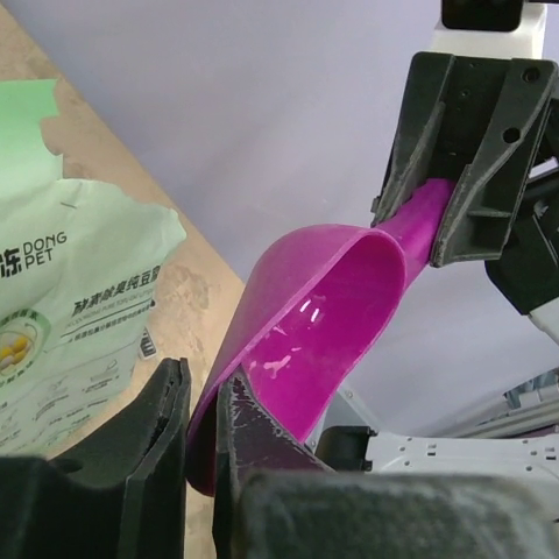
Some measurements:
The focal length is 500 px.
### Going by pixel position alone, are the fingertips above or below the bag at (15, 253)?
below

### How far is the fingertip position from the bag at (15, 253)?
~147mm

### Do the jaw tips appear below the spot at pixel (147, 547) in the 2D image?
no

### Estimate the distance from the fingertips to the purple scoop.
~52mm

